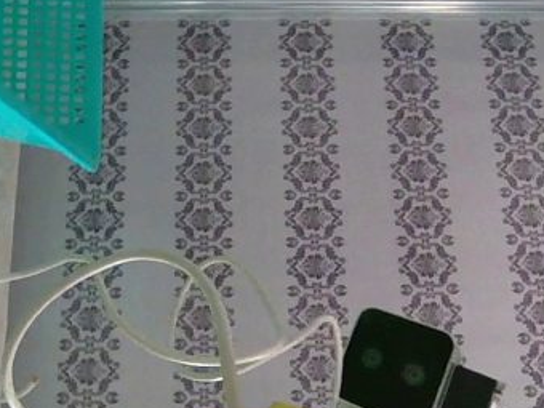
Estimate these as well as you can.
The distance from the camera to pixel x=279, y=48 is 83.3 centimetres.
The range from the camera to pixel x=271, y=164 is 79.0 centimetres.
Pixel x=44, y=288 is at a depth of 72.7 centimetres.
Of pixel x=28, y=128 and pixel x=392, y=60, the one nearer the lens is pixel x=28, y=128.
By my estimate, pixel x=335, y=45 is 83.9 centimetres from the camera.
The real-world distance between pixel x=44, y=288 and pixel x=28, y=128 is approximately 34.7 centimetres.
In camera coordinates, pixel x=527, y=165 has a depth of 80.8 centimetres.
